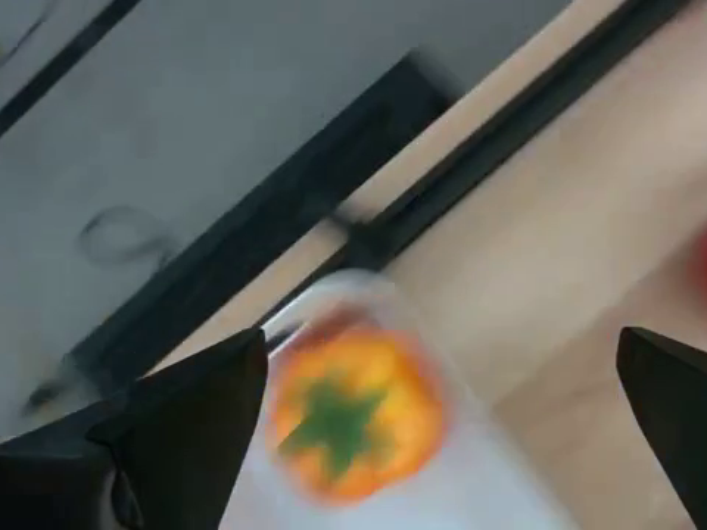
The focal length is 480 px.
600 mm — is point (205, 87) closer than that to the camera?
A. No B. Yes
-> A
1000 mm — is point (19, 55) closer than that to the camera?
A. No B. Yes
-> A
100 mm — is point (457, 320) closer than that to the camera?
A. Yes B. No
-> B
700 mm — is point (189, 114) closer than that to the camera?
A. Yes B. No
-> B
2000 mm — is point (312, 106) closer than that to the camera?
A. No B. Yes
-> B
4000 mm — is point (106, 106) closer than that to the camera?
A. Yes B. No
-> A
